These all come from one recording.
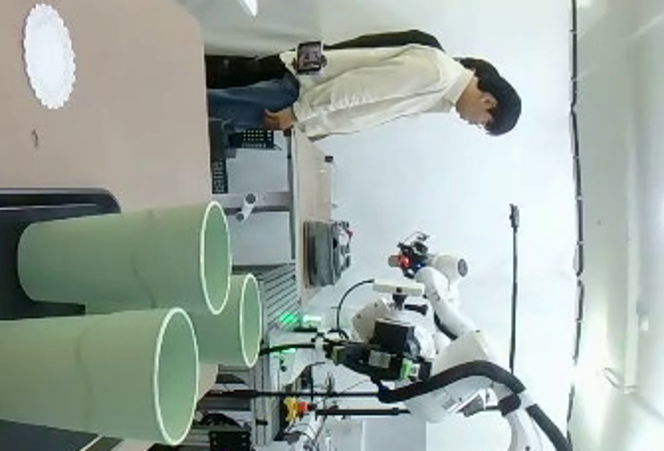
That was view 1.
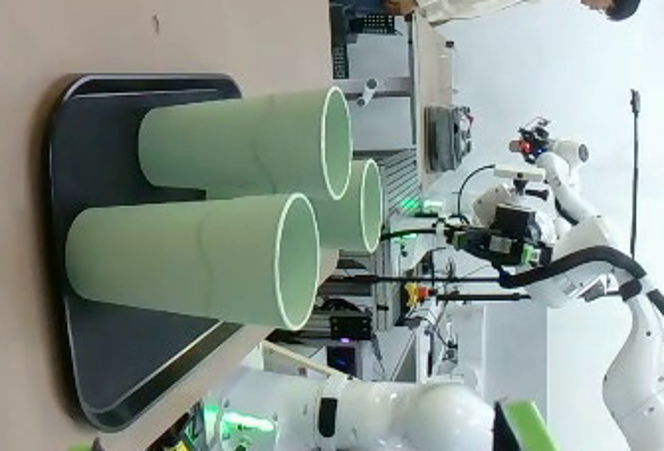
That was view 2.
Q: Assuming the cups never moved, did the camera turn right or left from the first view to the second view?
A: left
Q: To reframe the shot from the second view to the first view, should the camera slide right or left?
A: right
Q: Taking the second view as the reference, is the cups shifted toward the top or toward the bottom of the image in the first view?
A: toward the bottom
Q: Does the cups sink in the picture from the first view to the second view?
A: no
